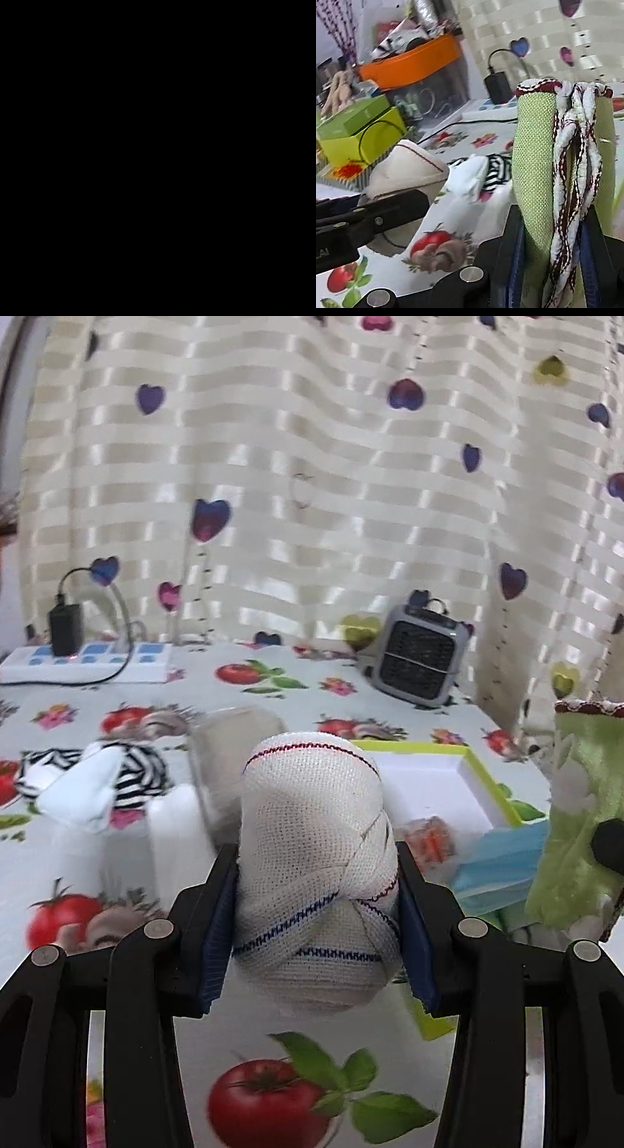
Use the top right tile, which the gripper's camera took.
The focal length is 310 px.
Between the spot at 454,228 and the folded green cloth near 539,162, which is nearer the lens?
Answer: folded green cloth near 539,162
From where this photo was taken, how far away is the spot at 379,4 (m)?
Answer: 0.938
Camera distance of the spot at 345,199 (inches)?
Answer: 8.8
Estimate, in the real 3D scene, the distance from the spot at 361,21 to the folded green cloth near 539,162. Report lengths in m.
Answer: 0.837
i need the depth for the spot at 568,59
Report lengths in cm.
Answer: 64.8
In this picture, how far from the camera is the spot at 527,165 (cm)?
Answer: 11.2
